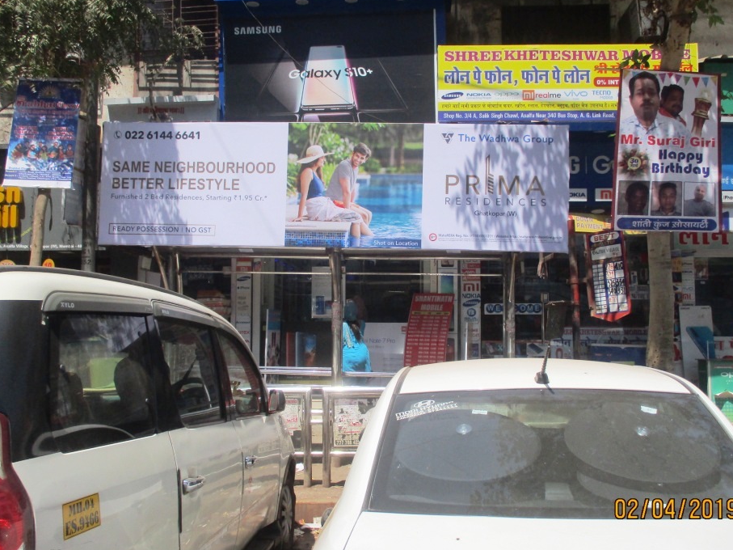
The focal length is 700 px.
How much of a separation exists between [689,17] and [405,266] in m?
5.62

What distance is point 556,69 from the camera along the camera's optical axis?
31.3ft

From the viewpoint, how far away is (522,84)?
9.57 metres

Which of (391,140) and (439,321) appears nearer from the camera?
(391,140)

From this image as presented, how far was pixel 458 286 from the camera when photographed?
10656 mm

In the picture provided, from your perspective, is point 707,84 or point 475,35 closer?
point 707,84

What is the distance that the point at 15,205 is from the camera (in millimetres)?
10016

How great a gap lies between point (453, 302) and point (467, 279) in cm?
43

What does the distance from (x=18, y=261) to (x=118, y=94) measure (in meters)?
3.03

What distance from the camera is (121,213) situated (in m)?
7.97

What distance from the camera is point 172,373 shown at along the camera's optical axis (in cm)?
350

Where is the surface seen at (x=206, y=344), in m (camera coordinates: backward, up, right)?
(-4.18, -0.42, -0.96)

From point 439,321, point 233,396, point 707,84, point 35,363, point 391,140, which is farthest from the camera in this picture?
point 439,321

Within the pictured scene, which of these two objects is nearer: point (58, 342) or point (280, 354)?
point (58, 342)

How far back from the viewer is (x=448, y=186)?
25.7 feet

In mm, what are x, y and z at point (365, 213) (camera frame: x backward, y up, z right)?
(-7923, 702, -9)

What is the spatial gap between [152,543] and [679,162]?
5.71 meters

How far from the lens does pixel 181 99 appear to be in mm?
10645

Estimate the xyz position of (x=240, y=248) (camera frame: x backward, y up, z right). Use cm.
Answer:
(-828, 31, -149)

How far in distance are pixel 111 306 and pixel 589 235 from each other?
23.1 ft

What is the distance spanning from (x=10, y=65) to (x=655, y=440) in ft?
24.7

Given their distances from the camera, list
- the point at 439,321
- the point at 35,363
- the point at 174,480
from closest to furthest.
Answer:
the point at 35,363 < the point at 174,480 < the point at 439,321

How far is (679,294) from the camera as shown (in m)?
10.7
